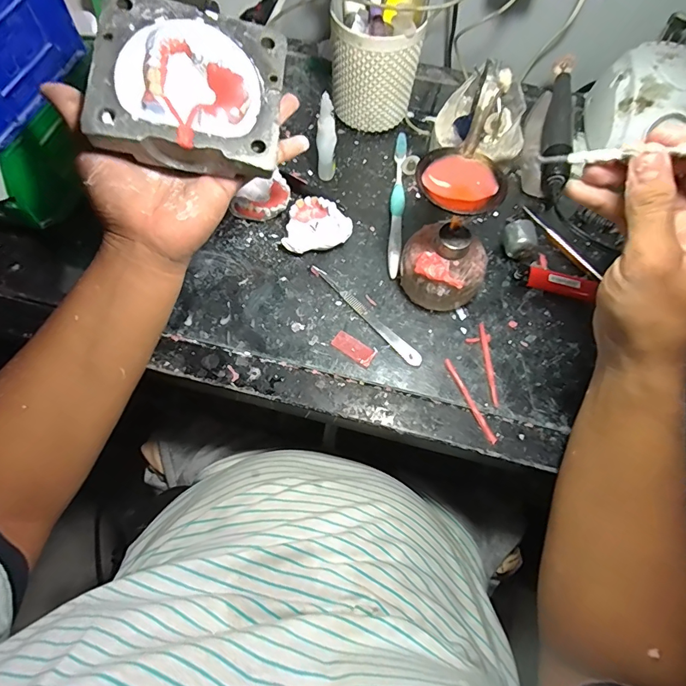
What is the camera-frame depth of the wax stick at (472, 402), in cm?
36.8
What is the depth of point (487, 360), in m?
0.382
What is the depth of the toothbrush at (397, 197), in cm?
45.2
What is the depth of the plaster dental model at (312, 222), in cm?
43.0
